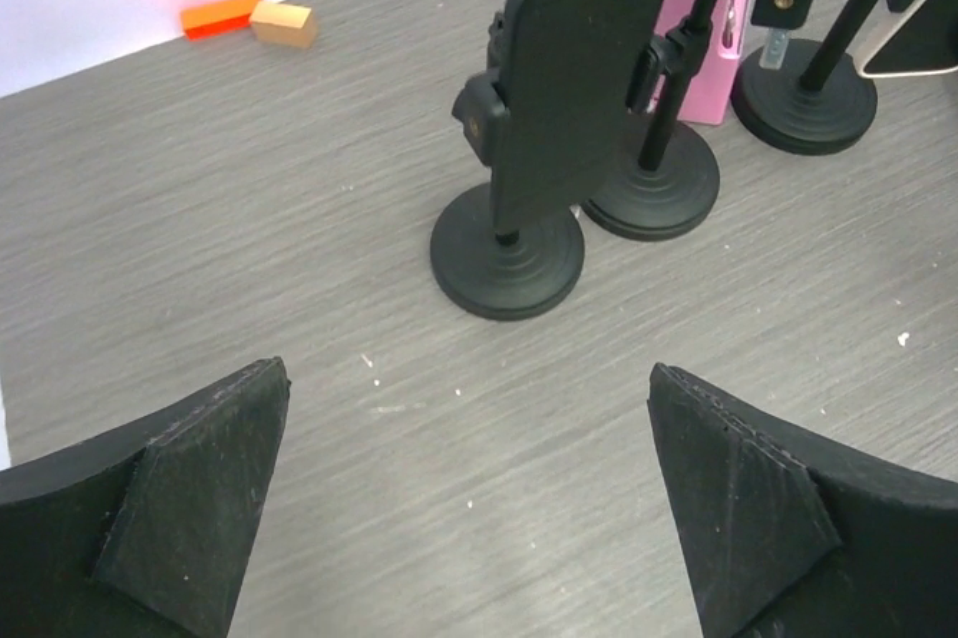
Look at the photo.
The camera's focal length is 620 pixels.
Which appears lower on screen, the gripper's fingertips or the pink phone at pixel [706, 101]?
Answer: The gripper's fingertips
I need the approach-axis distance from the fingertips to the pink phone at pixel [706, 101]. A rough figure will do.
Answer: Around 0.34 m
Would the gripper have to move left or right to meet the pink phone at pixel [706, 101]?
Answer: Right
